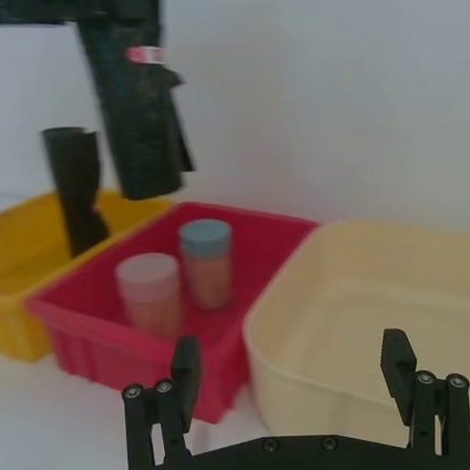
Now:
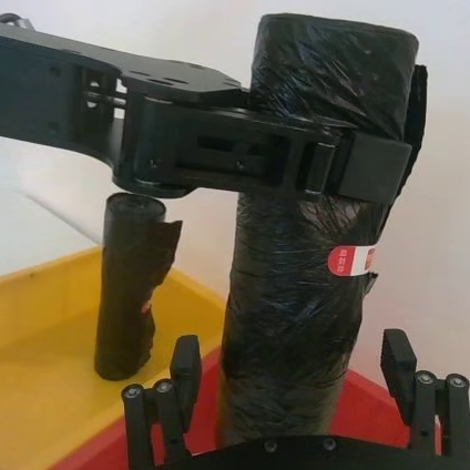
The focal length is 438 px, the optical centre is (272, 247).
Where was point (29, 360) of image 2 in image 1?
[23, 275]
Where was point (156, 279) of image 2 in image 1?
[94, 180]
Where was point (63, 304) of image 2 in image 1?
[37, 236]
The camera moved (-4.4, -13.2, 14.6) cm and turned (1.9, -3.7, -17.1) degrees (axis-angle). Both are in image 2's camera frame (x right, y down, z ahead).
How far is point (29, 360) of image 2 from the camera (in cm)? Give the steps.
Same point in image 1: (23, 275)
Lens distortion: small
Corrected for the turn = (23, 275) rotated by (-1.9, 3.7, 17.1) degrees = (59, 220)
Parallax in y = 220 - 360 = -140 px
Pixels from centre = 220 - 247 = -27 px
Depth = (focal length × move down - pixels from centre × move ahead) / parallax = (438 × (-13.2) - (-27) × 14.6) / (-140) = (-5781.6 - (-394.2)) / (-140) = -5387.4 / (-140) = 38.5 cm
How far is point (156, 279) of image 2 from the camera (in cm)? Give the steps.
Same point in image 1: (94, 180)
Lens distortion: small
Corrected for the turn = (94, 180) rotated by (-1.9, 3.7, 17.1) degrees = (151, 152)
Parallax in y = 152 - 279 = -127 px
Pixels from centre = 152 - 247 = -95 px
Depth = (focal length × move down - pixels from centre × move ahead) / parallax = (438 × (-13.2) - (-95) × 14.6) / (-127) = (-5781.6 - (-1387)) / (-127) = -4394.6 / (-127) = 34.6 cm
